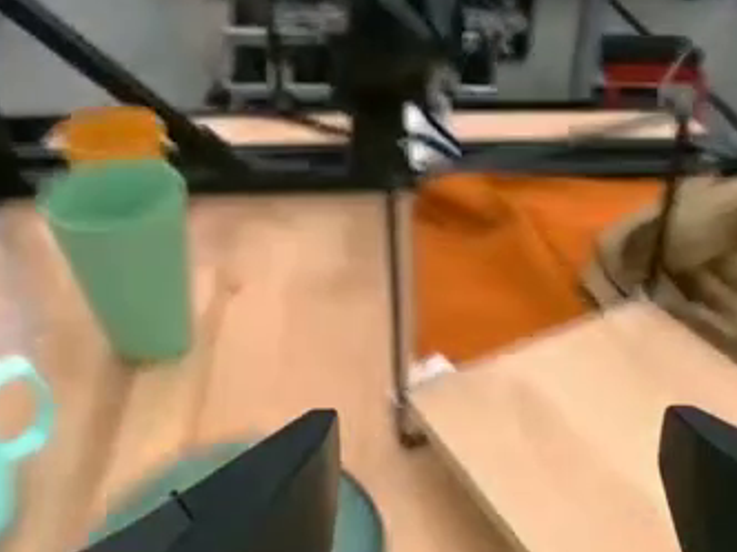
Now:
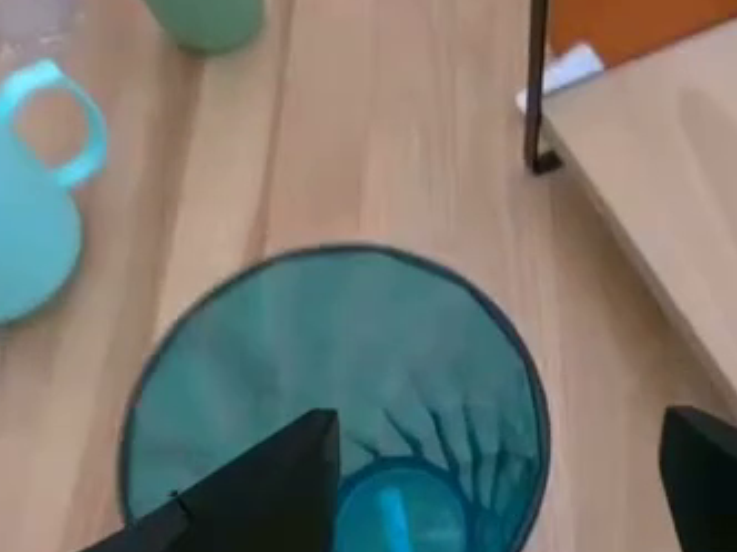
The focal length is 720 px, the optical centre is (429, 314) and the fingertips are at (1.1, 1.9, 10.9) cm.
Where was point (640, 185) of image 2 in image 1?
[482, 447]
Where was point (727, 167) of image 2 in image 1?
[545, 433]
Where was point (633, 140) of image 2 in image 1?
[475, 416]
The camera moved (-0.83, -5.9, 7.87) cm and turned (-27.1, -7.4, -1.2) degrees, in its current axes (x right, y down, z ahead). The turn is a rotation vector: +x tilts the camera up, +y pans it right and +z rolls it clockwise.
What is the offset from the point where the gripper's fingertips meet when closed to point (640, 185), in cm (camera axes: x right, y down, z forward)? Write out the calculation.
Same point in image 1: (482, 447)
Lens distortion: small
Without the rotation = (482, 447) rotated by (27.1, 7.4, 1.2) degrees = (582, 100)
Shift in y = 100 - 185 = -85 px
Pixels from centre = 100 - 314 = -214 px
Depth = (focal length × move down - pixels from centre × move ahead) / shift = (720 × (-5.9) - (-214) × 7.87) / (-85) = (-4248 - (-1684.18)) / (-85) = -2563.82 / (-85) = 30.2 cm
Right of the camera = (x - centre x) × depth / focal length = (640 - 429) × 30.2 / 720 = 8.9 cm
Down from the camera = (y - centre y) × depth / focal length = (185 - 314) × 30.2 / 720 = -5.4 cm
From the fingertips = (right, down, depth) - fingertips = (8.9, -5.4, 30.2) - (1.1, 1.9, 10.9) = (7.8, -7.3, 19.3) cm
Is that point where the fingertips would close? no
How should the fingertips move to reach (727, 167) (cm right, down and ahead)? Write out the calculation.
Same point in image 1: (545, 433)
Lens distortion: small
Without the rotation = (545, 433) rotated by (27.1, 7.4, 1.2) degrees = (652, 86)
Shift in y = 86 - 167 = -81 px
Pixels from centre = 86 - 314 = -228 px
Depth = (focal length × move down - pixels from centre × move ahead) / shift = (720 × (-5.9) - (-228) × 7.87) / (-81) = (-4248 - (-1794.36)) / (-81) = -2453.64 / (-81) = 30.3 cm
Right of the camera = (x - centre x) × depth / focal length = (727 - 429) × 30.3 / 720 = 12.5 cm
Down from the camera = (y - centre y) × depth / focal length = (167 - 314) × 30.3 / 720 = -6.2 cm
From the fingertips = (right, down, depth) - fingertips = (12.5, -6.2, 30.3) - (1.1, 1.9, 10.9) = (11.4, -8.1, 19.4) cm
Is that point where the fingertips would close? no
